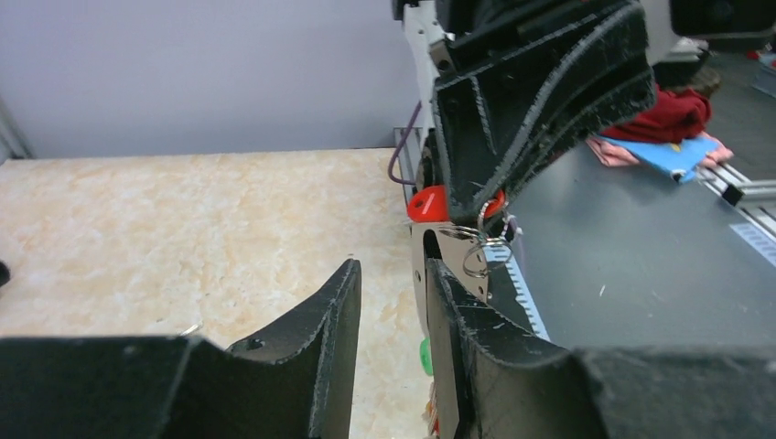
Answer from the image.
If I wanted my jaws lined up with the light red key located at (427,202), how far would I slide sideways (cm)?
right: 1.6 cm
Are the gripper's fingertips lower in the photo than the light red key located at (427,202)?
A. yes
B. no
A.
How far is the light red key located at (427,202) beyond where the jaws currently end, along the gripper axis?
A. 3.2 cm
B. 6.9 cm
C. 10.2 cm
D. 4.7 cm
D.
